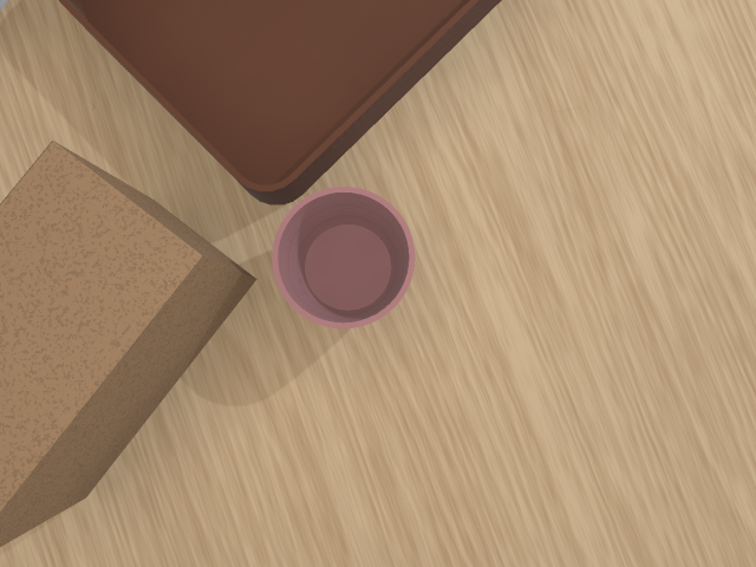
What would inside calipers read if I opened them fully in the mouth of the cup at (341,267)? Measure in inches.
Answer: Roughly 2.0 in
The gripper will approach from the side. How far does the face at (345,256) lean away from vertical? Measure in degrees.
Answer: Roughly 90 deg
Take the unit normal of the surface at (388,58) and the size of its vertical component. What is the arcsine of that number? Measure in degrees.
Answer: Roughly 90 deg
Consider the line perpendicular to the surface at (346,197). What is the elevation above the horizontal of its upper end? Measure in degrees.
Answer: Roughly 6 deg
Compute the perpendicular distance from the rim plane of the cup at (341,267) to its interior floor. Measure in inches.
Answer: Roughly 1.5 in
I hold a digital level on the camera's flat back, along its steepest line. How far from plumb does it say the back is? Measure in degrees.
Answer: Roughly 86 deg
